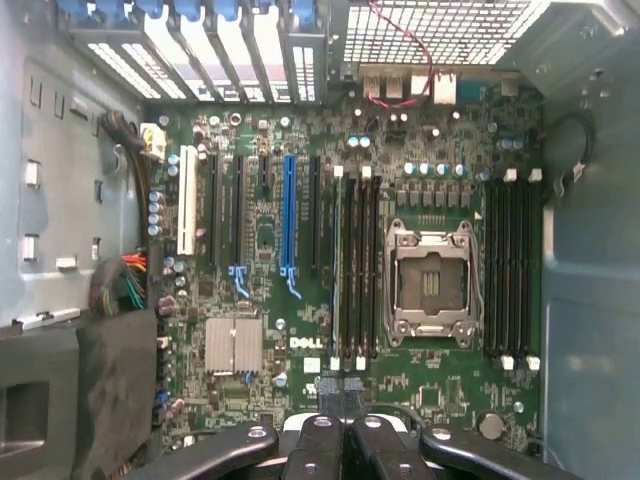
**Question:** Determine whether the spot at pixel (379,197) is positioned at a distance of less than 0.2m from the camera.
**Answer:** No.

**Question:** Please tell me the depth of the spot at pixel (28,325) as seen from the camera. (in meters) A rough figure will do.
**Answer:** 0.20

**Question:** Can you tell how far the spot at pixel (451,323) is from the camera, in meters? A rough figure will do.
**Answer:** 0.32

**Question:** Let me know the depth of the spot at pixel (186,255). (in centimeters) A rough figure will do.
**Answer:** 32

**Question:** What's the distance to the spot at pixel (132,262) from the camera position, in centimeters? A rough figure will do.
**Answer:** 29

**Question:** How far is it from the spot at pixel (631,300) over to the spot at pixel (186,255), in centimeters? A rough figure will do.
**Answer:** 31

